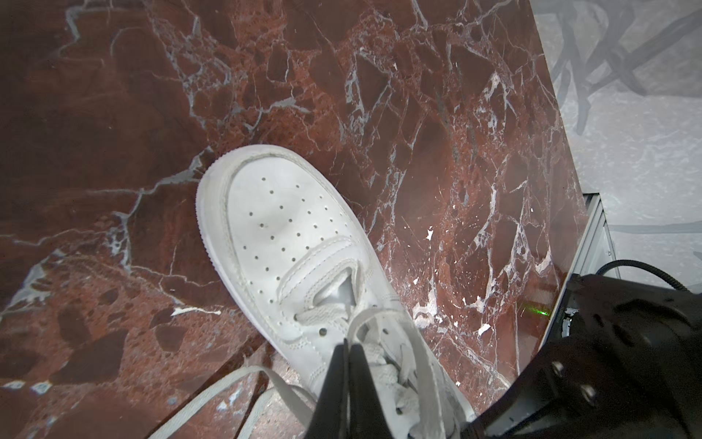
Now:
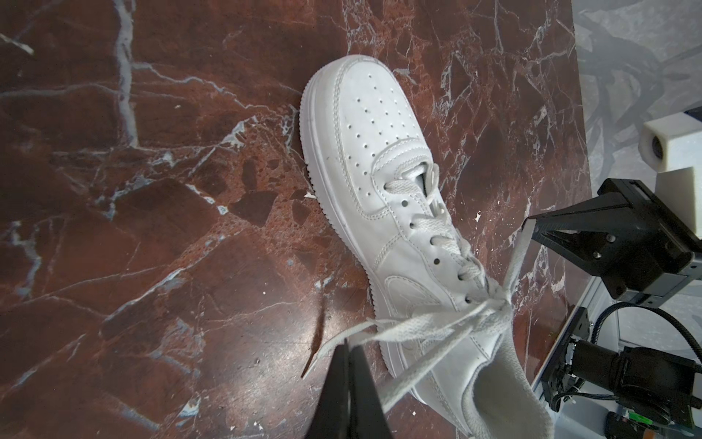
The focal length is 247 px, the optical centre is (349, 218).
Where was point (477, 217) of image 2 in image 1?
[429, 235]
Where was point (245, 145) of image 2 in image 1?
[54, 292]
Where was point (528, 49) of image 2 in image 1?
[462, 11]
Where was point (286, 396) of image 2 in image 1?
out of view
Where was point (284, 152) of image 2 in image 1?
[123, 275]
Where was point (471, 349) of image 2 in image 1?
out of view
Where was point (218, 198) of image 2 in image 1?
[30, 376]
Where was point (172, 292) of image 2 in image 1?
out of view
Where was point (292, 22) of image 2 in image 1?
[84, 100]
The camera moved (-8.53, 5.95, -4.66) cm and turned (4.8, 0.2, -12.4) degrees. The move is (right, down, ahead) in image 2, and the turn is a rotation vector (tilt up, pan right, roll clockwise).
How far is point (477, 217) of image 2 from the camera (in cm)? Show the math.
In image 1: (429, 235)
Lens distortion: small
With the camera's turn undone = (429, 235) rotated by (-4.8, -0.2, 12.4) degrees = (421, 273)
Disparity in x = 421 - 477 = -56 px
Pixels from centre = 421 - 349 = 72 px
Depth = (focal length * move right - pixels from centre * move ahead) / disparity = (247 * (-8.53) - 72 * (-4.66)) / (-56) = (-2106.91 - (-335.52)) / (-56) = -1771.39 / (-56) = 31.6 cm
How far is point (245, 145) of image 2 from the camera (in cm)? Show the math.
In image 1: (54, 292)
Lens distortion: small
With the camera's turn undone = (54, 292) rotated by (-4.8, -0.2, 12.4) degrees = (35, 248)
Disparity in x = 35 - 245 = -210 px
Pixels from centre = 35 - 349 = -314 px
Depth = (focal length * move right - pixels from centre * move ahead) / disparity = (247 * (-8.53) - (-314) * (-4.66)) / (-210) = (-2106.91 - 1463.24) / (-210) = -3570.15 / (-210) = 17.0 cm
